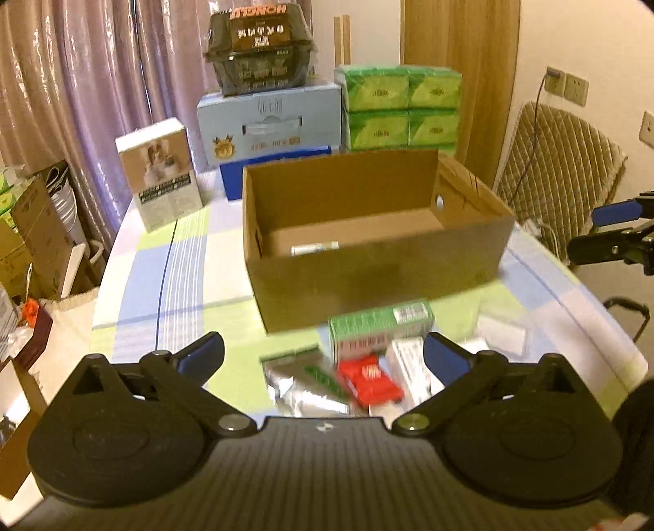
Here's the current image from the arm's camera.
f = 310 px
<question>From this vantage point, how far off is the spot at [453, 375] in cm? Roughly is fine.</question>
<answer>Around 10 centimeters</answer>
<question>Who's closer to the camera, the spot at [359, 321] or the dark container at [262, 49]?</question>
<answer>The spot at [359, 321]</answer>
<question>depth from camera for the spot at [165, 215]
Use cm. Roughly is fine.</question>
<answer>Around 55 centimeters</answer>
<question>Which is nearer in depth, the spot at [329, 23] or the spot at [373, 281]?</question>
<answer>The spot at [373, 281]</answer>
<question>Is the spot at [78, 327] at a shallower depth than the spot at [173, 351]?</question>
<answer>No</answer>
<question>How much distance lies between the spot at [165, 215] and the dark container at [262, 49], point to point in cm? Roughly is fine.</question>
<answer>Around 37 centimeters</answer>
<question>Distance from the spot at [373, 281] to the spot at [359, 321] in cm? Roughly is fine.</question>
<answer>Around 5 centimeters</answer>
